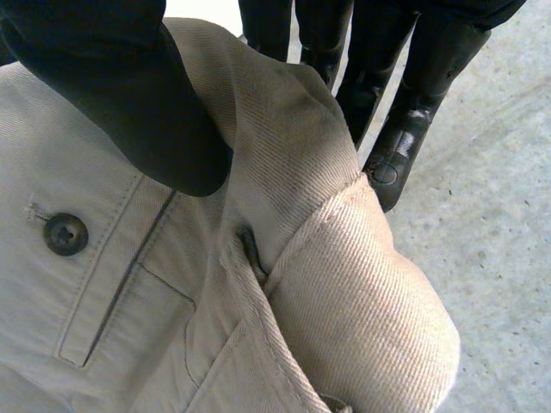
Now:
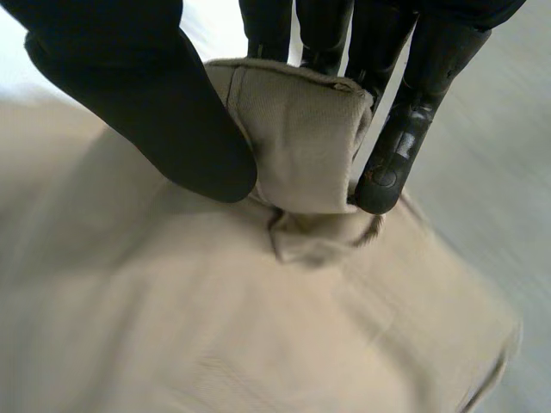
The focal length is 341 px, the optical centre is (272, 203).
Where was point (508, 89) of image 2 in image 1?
[402, 212]
